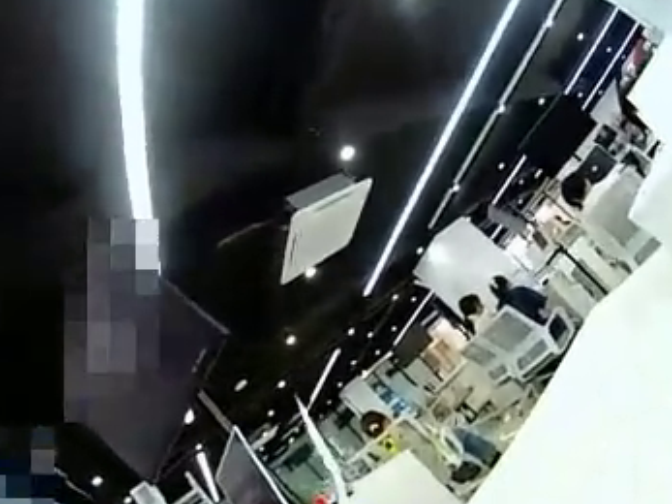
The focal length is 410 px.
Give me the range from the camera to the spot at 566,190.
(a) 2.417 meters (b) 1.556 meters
(a) 2.417 meters
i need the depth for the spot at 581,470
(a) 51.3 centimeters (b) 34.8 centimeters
(b) 34.8 centimeters
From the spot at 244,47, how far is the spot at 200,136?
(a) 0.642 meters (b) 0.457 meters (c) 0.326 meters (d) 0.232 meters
(a) 0.642 meters
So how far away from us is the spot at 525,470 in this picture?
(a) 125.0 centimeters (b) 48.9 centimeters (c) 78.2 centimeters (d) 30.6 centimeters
(b) 48.9 centimeters
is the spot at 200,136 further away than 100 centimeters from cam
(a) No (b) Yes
(b) Yes
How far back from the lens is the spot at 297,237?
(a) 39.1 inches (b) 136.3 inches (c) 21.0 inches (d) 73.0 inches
(b) 136.3 inches
